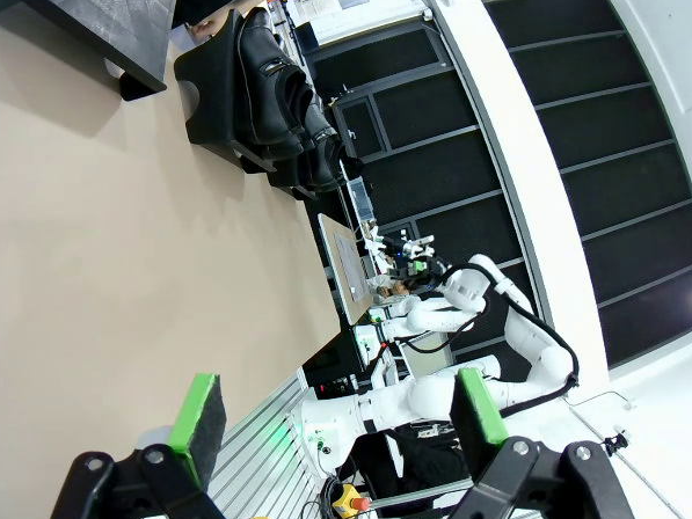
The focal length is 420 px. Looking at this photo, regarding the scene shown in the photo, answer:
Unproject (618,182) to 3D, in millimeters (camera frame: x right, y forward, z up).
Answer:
(3168, 4126, 902)

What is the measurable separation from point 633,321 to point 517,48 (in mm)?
3538

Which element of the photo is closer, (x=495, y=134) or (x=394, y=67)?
(x=495, y=134)

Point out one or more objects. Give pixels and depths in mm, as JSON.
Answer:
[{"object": "shoes", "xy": [278, 89], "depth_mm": 602}]

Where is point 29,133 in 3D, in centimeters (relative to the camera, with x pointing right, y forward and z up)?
(-26.1, 26.6, 10.5)

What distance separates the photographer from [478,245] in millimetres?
4570

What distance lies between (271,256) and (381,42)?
5114mm

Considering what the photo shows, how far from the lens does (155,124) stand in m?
0.49

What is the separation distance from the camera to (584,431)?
3.31 metres

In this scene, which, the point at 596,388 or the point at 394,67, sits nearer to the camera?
the point at 596,388

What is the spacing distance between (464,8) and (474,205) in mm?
2633

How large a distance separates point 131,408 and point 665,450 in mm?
3842

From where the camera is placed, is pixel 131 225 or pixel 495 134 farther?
pixel 495 134

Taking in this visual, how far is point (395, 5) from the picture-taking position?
16.437ft

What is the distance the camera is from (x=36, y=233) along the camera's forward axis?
10.25 inches

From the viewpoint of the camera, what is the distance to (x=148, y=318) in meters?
0.38

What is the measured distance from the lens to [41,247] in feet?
0.86

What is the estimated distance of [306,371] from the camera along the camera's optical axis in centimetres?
210.4
